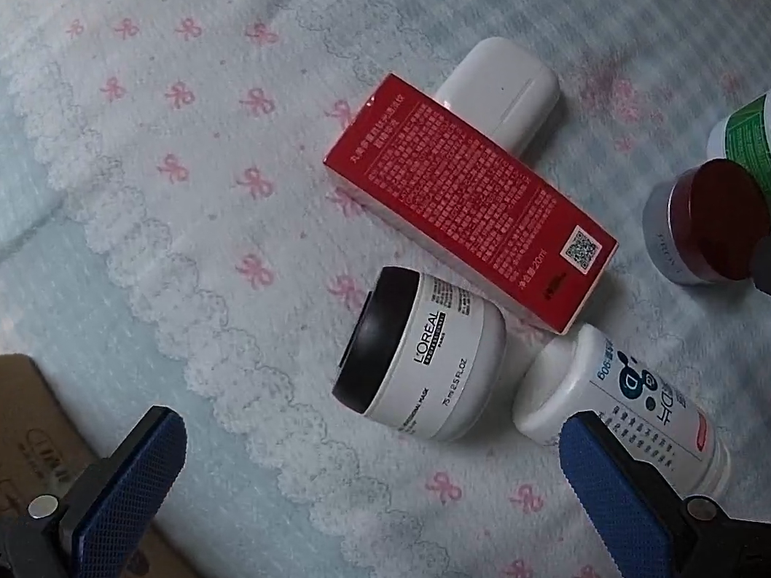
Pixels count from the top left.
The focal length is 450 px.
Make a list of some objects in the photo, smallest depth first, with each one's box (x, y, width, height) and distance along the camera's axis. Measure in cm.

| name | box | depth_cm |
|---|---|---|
| white jar with black lid | [333, 267, 173, 173] | 13.3 |
| white plastic bottle | [513, 324, 217, 174] | 14.0 |
| jar with dark red lid | [643, 160, 128, 125] | 14.4 |
| red box | [325, 75, 292, 258] | 14.5 |

